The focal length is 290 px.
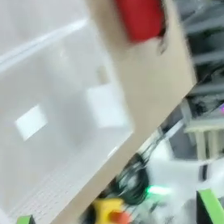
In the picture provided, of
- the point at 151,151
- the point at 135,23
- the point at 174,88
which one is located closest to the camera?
the point at 135,23

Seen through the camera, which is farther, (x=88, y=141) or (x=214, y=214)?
(x=88, y=141)

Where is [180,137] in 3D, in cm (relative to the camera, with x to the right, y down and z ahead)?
(64.9, 23.3, 272.3)

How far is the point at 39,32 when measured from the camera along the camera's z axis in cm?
47.6

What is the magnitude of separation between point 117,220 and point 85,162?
0.265m

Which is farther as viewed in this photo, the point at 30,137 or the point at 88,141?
the point at 88,141

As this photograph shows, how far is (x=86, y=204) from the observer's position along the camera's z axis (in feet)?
1.755

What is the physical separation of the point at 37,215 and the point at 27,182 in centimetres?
6.7

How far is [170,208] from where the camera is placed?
2.920 feet

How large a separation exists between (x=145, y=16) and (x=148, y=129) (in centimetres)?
26.5

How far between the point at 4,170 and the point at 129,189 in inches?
19.07

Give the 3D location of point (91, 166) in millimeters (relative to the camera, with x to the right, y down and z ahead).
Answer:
(-32, 87, 467)

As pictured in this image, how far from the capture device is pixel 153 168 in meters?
0.886

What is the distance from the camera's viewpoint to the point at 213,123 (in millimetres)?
2651

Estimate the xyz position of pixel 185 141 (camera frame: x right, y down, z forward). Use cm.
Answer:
(71.5, 28.7, 278.7)

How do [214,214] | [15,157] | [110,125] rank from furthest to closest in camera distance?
[110,125], [15,157], [214,214]

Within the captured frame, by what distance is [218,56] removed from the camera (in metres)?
2.443

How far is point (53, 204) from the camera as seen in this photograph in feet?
1.325

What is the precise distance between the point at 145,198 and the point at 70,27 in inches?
23.24

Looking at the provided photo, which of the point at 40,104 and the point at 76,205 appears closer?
the point at 40,104

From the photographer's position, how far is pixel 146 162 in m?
0.857

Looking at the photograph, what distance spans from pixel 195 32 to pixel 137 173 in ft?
6.440

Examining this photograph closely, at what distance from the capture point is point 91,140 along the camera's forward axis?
21.39 inches
